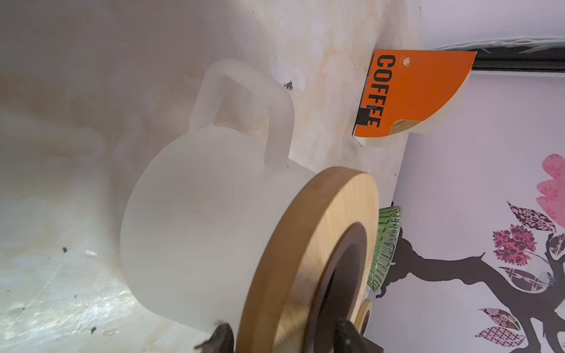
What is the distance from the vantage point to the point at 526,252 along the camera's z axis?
612 millimetres

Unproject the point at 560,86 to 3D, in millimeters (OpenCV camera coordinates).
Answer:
(627, -189, 620)

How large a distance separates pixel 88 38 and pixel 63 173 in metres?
0.05

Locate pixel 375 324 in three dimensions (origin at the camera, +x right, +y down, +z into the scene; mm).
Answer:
(262, 388, 755)

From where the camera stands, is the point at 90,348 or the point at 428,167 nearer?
the point at 90,348

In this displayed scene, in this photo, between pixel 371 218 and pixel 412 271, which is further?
pixel 412 271

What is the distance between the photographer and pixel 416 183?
74.6cm

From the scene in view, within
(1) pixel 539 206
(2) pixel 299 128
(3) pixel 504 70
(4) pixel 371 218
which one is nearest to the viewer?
(4) pixel 371 218

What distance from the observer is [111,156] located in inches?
4.78

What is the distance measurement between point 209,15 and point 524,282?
2.624 feet

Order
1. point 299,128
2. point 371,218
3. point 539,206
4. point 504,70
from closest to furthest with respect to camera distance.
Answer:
point 371,218
point 299,128
point 539,206
point 504,70

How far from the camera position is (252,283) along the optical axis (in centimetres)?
8.1

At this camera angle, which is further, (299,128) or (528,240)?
(528,240)

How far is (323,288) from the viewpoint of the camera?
0.09m

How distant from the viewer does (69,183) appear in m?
0.11

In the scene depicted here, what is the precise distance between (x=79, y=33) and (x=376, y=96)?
0.33m

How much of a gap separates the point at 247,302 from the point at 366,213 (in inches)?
2.42

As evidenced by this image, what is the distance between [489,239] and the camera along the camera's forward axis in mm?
649

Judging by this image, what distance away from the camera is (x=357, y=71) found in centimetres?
33.6

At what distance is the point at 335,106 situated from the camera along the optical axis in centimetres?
30.4

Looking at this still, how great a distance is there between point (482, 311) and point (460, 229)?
18.1 centimetres

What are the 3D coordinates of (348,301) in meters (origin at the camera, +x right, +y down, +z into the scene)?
(0.030, 0.053, 0.123)

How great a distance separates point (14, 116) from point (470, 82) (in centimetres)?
86.8
